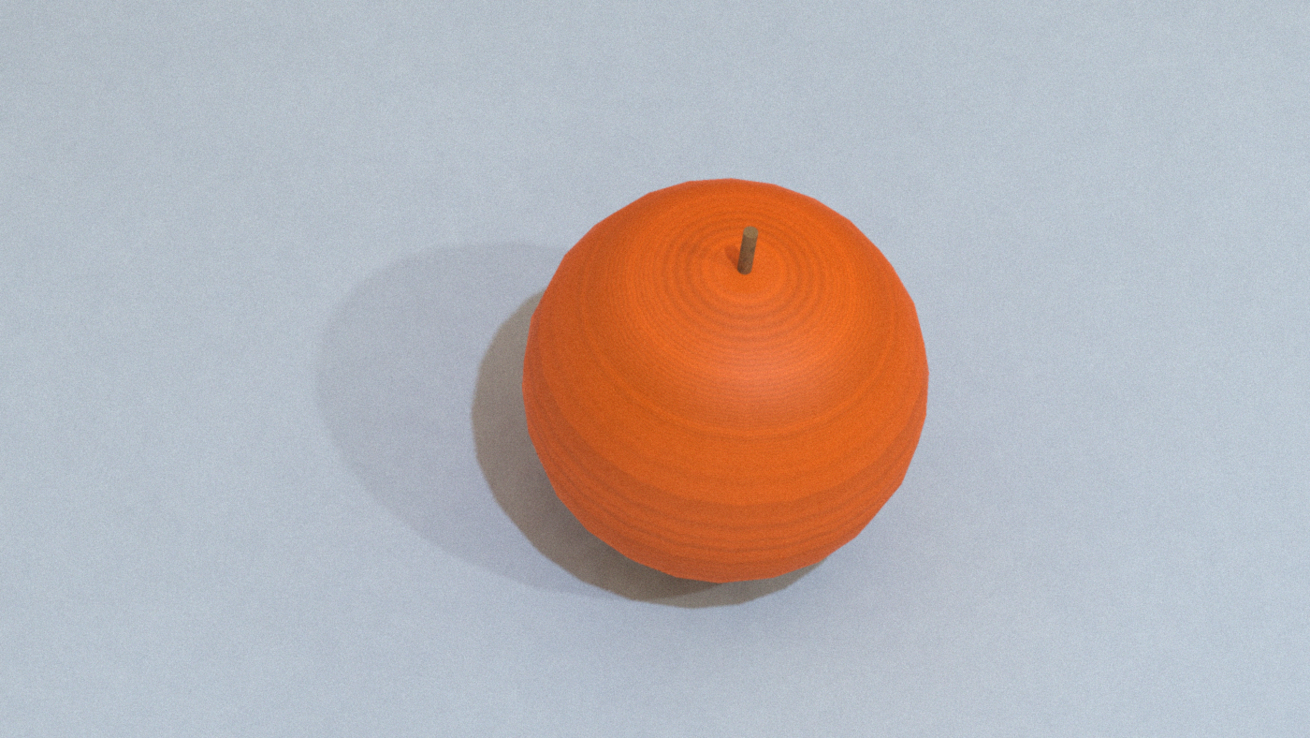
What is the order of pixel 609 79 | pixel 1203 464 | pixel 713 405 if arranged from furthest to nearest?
pixel 609 79, pixel 1203 464, pixel 713 405

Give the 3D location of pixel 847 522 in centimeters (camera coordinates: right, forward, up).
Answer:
(3.3, 47.8, -2.6)

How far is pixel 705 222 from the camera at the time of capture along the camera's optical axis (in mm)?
474

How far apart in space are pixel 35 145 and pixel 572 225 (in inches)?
4.30

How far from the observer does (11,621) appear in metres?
0.494

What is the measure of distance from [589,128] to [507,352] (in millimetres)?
59

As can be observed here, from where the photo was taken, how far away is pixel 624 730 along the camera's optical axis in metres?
0.491

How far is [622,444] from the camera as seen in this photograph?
46.6cm

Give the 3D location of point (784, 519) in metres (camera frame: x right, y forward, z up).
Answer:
(0.022, 0.469, -0.025)

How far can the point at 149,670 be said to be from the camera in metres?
0.490

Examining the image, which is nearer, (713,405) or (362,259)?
(713,405)

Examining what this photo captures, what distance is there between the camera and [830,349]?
46.5 centimetres

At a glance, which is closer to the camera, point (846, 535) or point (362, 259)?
point (846, 535)

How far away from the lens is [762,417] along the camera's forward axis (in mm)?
460

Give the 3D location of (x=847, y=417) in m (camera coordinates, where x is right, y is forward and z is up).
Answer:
(0.032, 0.466, -0.008)

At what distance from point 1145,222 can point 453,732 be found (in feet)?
0.601

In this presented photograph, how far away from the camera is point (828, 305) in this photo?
46.7cm

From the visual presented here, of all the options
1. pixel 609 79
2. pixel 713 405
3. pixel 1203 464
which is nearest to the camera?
pixel 713 405

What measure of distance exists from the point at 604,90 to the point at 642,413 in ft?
0.428

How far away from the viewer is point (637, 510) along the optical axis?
1.544 feet

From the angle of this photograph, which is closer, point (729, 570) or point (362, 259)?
point (729, 570)

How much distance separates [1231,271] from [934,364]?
6.8cm
